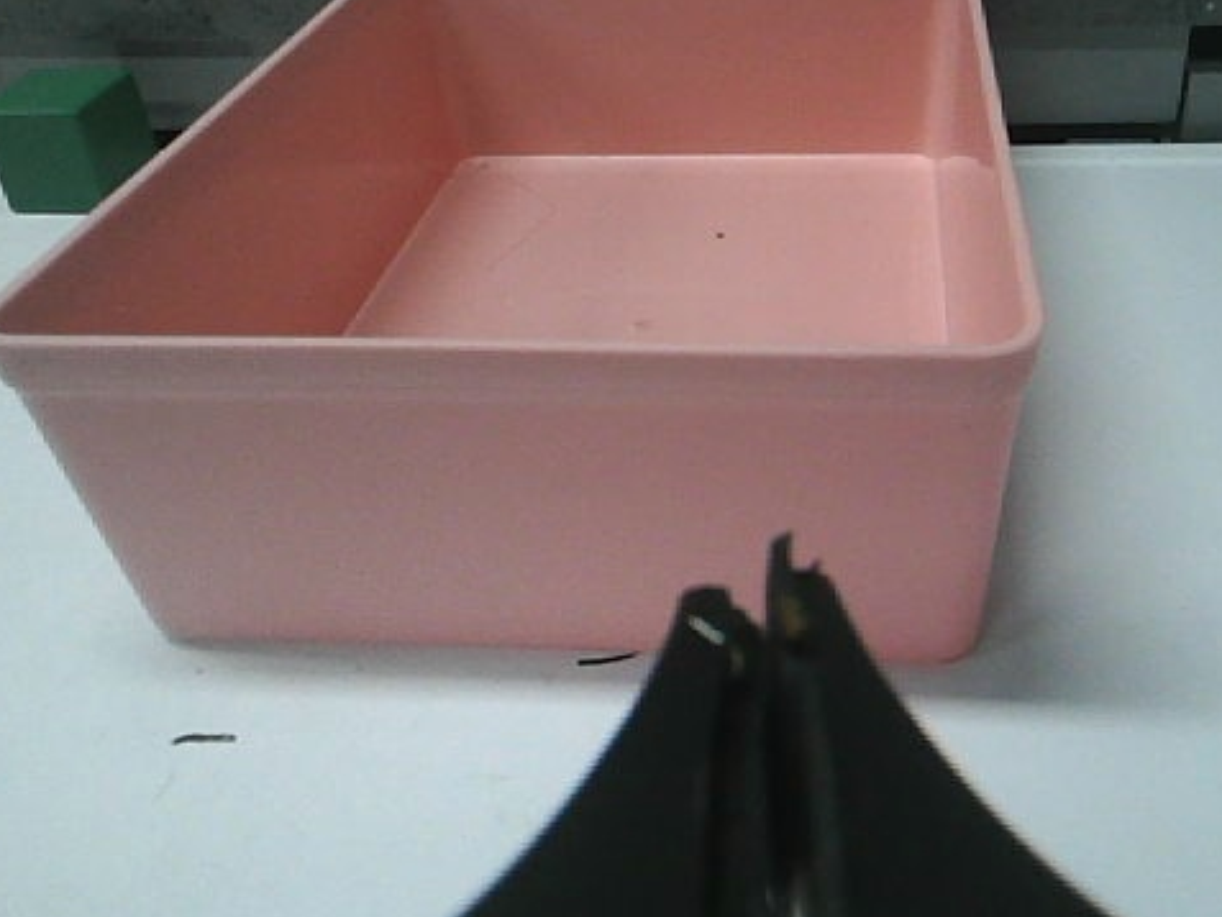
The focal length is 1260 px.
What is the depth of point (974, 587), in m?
0.307
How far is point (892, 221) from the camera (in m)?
0.520
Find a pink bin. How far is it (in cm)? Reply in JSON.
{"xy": [600, 262], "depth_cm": 50.3}
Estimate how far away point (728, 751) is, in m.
0.086
